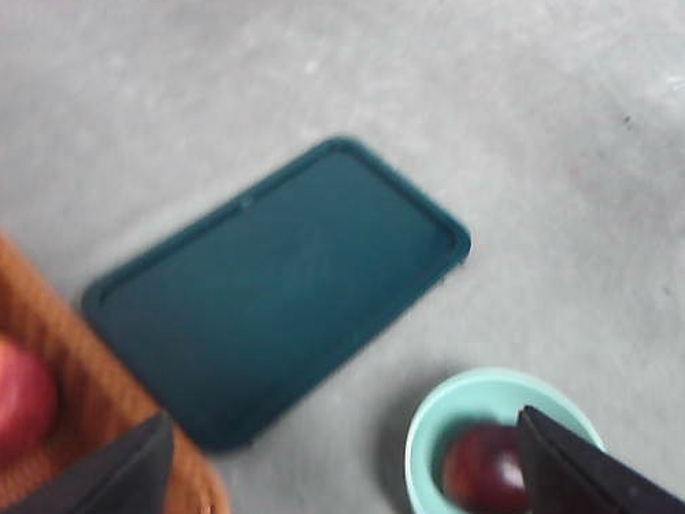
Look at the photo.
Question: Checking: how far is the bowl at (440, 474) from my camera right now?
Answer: 39.1 cm

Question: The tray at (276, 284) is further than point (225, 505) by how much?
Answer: 14.6 cm

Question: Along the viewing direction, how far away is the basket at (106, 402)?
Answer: 34.4 cm

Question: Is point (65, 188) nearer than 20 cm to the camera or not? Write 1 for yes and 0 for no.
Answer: 0

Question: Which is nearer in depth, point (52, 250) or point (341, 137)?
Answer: point (52, 250)

